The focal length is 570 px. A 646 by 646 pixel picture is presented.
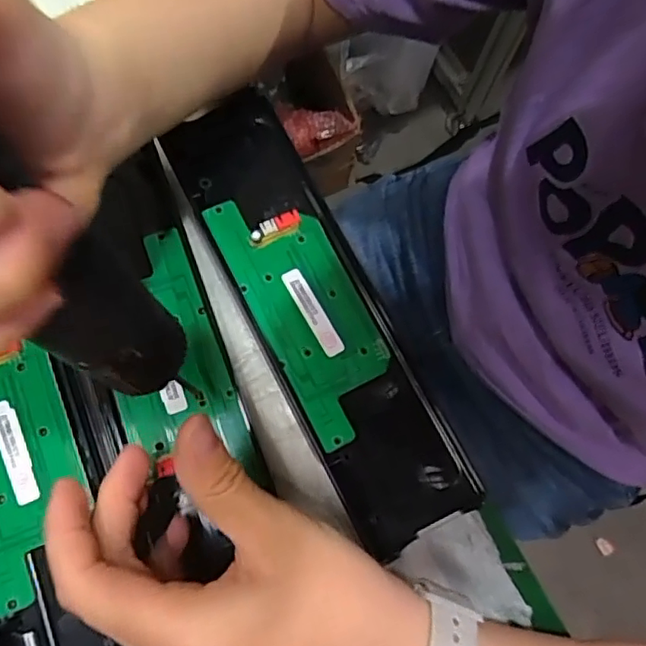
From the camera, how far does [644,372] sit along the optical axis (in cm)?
29.5

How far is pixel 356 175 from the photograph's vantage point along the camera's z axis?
1.228 metres

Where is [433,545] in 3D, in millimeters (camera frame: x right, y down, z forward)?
(54, 108, 278)

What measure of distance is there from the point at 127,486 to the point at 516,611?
19.2cm

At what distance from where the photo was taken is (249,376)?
29.1 cm

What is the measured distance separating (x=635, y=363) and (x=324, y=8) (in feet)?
0.824

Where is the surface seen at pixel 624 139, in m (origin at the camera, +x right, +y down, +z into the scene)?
(0.130, -0.079, 0.247)

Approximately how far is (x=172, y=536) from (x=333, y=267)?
15.0 cm

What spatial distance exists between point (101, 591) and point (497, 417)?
350 millimetres

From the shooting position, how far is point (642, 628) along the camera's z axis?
41.27 inches

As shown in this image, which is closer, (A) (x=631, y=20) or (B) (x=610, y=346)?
(A) (x=631, y=20)

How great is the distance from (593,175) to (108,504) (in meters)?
0.253

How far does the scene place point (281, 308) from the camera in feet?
0.953

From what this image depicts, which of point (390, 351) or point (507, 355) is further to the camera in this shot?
point (507, 355)

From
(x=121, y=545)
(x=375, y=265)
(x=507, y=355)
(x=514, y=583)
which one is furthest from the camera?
(x=375, y=265)

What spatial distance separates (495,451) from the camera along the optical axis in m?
0.462

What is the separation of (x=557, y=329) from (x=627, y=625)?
0.991m

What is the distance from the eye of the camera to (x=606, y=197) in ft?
0.904

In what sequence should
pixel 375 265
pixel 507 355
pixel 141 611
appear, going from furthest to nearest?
1. pixel 375 265
2. pixel 507 355
3. pixel 141 611

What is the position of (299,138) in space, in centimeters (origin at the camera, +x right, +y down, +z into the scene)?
(-3.9, -30.3, 94.3)

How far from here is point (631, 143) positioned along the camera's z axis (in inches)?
9.69

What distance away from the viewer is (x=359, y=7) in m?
0.306

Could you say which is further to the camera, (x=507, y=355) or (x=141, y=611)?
(x=507, y=355)
